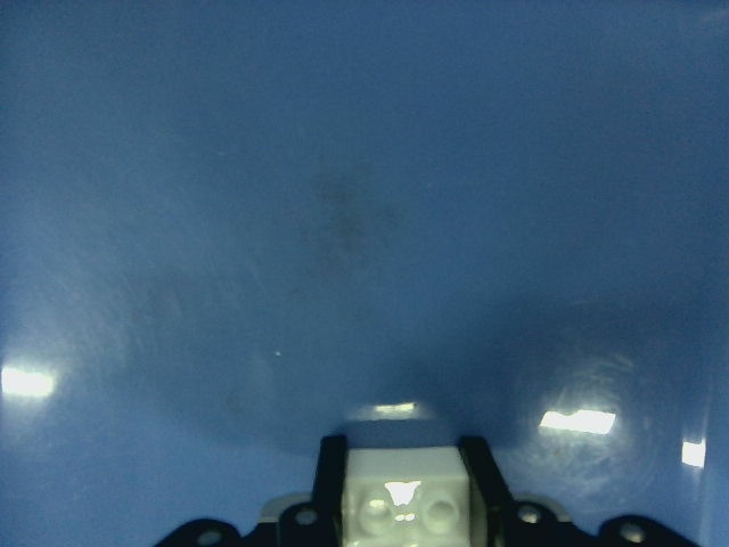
What lateral correction lines the TCP up with the white block at pixel 406,495 in millimetres? Just the number. Use signs: + is left.
+2

how far away is the white block at pixel 406,495 from the camera in this shot
Use millimetres. Just the number.
141

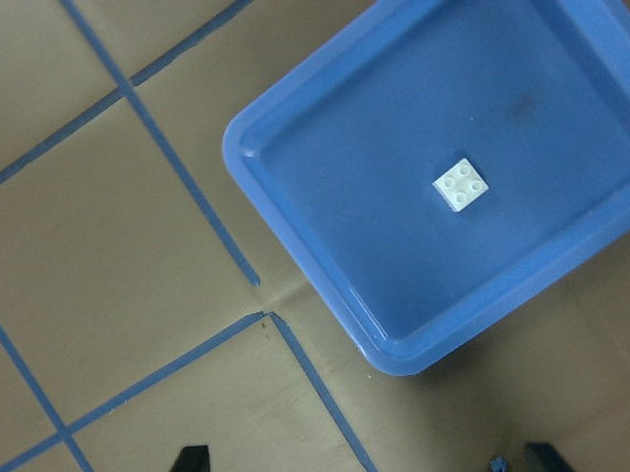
What lateral correction lines the TCP up with the white block at pixel 460,184 in millimetres? Just the number. Use signs: + is left.
-96

how far away is the white block at pixel 460,184 from the camera in this shot
Use millimetres. Just the number.
431

